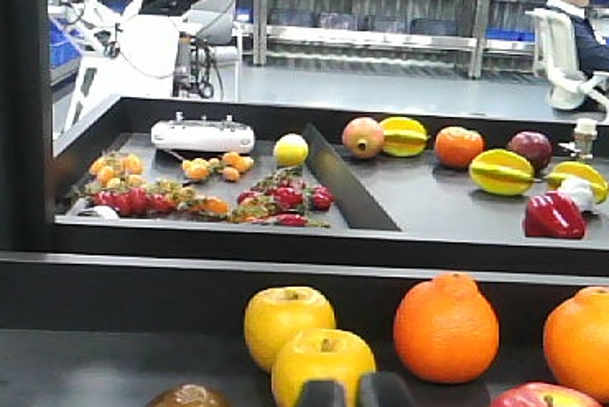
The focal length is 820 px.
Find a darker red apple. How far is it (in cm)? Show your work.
Pixel: (529, 145)
Edge pixels: (515, 133), (549, 159)
Size in the image = √((549 - 515)² + (159 - 133)²) = 43 px
Actual size ≈ 7.7 cm
Depth = focal length × actual size / size in the image = 820 × 7.7 / 43 = 146.8 cm
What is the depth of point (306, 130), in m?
1.528
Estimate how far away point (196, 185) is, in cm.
126.5
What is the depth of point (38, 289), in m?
0.760
